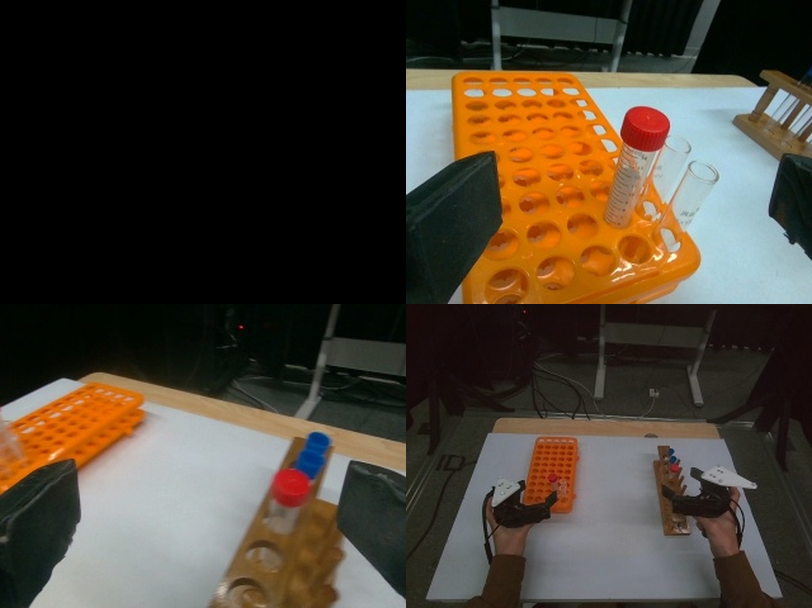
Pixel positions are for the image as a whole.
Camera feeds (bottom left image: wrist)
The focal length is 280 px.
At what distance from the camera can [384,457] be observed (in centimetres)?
40.5

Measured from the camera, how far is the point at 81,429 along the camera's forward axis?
364 millimetres

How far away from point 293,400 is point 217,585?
66.17 inches

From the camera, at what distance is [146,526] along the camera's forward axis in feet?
0.961

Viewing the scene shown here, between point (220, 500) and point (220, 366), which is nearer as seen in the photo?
point (220, 500)

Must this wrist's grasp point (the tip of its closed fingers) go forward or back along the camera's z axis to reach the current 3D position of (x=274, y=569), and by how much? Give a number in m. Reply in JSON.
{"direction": "forward", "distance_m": 0.064}

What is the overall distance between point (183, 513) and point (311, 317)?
76.54 inches

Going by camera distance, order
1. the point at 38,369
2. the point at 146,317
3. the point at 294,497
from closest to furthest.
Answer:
1. the point at 294,497
2. the point at 38,369
3. the point at 146,317

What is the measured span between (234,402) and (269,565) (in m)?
1.657

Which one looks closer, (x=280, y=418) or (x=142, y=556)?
(x=142, y=556)

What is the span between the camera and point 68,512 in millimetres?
77

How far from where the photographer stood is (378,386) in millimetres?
1840

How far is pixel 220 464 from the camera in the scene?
371 mm

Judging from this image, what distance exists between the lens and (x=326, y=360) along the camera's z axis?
1550mm

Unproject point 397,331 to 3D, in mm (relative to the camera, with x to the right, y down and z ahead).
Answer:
(1031, -666, 1553)

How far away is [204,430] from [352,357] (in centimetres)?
137.9

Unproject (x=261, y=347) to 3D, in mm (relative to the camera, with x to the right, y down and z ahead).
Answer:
(384, -718, 1857)

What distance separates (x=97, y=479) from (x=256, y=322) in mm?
1867

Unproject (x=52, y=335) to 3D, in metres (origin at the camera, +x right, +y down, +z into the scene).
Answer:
(-0.664, -0.536, 1.157)

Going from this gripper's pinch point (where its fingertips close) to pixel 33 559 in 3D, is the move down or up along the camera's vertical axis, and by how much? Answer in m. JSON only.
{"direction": "down", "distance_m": 0.018}

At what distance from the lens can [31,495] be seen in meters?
0.062

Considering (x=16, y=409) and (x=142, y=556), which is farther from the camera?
(x=16, y=409)

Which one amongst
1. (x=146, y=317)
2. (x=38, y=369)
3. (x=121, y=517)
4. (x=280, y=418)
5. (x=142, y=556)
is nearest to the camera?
(x=142, y=556)

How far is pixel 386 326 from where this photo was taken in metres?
1.568

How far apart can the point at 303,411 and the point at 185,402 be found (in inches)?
48.51

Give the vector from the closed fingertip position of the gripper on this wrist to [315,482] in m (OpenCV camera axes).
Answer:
(0.087, 0.015, 0.108)

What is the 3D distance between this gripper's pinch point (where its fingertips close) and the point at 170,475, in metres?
0.246
